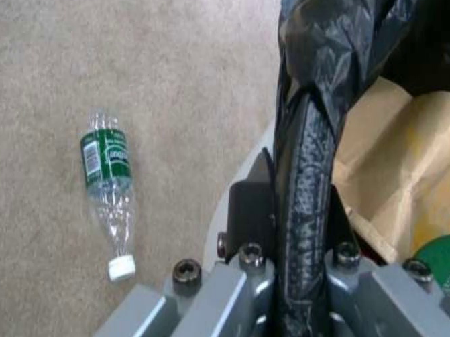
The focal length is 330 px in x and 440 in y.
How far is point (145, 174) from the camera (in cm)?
52.0
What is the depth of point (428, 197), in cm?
15.3
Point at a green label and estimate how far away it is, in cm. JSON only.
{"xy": [104, 147], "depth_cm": 43.8}
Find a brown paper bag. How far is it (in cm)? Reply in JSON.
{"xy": [406, 168], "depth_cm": 14.7}
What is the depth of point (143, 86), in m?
0.572
